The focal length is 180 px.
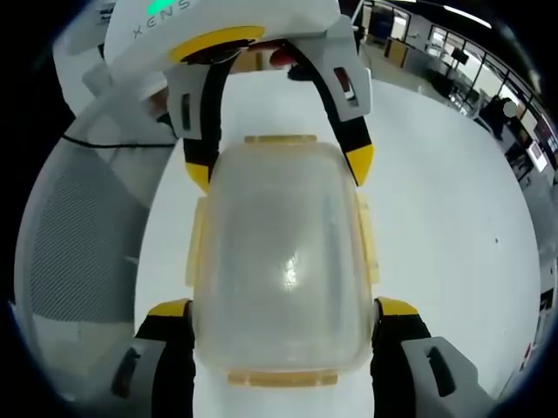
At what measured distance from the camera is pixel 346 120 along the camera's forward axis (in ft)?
0.309

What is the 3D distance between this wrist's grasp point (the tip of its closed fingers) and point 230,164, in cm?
10.7

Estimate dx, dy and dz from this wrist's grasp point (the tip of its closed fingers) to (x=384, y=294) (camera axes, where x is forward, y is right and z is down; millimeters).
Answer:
(28, 94, 27)

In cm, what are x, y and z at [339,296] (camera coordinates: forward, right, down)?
(9.4, 3.3, 4.6)

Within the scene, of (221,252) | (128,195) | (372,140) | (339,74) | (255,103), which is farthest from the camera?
(255,103)

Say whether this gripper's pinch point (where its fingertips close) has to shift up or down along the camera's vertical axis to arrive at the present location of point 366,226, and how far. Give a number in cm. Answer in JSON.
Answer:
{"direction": "up", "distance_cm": 4.7}

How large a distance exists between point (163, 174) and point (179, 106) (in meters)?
0.178

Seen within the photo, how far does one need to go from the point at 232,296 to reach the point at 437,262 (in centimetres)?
23.4

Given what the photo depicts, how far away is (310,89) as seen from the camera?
12.78 inches

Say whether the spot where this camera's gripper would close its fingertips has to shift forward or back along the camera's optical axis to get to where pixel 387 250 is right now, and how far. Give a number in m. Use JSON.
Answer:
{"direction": "forward", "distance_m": 0.049}

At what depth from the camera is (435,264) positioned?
16.4 centimetres

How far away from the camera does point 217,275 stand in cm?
9.8

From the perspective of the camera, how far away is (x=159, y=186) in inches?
8.64

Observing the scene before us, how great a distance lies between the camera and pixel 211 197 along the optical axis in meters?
0.124

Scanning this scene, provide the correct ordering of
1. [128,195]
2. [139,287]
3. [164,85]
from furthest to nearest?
[164,85], [128,195], [139,287]

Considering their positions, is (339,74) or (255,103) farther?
(255,103)

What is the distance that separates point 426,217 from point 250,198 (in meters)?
0.227

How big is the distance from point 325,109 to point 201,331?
0.149 meters

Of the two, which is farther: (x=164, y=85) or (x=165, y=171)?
(x=164, y=85)

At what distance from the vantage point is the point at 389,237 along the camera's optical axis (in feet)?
0.600

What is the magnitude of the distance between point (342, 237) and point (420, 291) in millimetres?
146

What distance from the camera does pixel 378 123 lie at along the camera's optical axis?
27.5cm

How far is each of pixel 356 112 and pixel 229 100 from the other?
31.6 cm

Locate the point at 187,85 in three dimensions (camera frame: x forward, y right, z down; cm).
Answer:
(7.8, -5.5, -7.6)

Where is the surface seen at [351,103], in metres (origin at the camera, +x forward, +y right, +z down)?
(0.085, 0.039, -0.063)

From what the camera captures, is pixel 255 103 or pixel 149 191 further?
pixel 255 103

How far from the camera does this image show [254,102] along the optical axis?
0.300m
